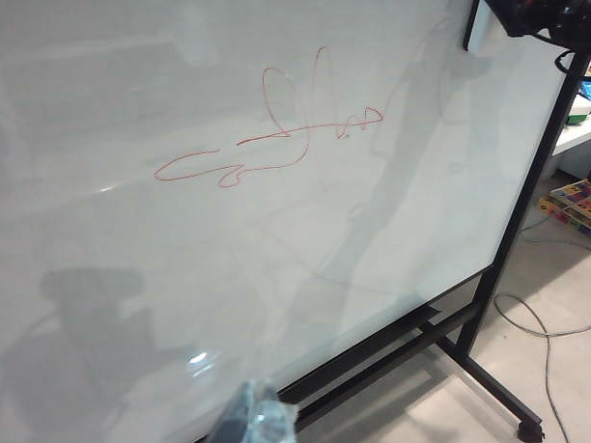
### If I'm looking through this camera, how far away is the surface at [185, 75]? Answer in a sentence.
That's 40.7 centimetres.

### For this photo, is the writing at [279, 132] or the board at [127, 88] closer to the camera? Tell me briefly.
Going with the board.

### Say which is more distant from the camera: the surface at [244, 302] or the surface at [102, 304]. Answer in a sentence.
The surface at [244, 302] is the more distant one.

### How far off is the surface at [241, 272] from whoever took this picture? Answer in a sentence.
It's 56.7 centimetres away.

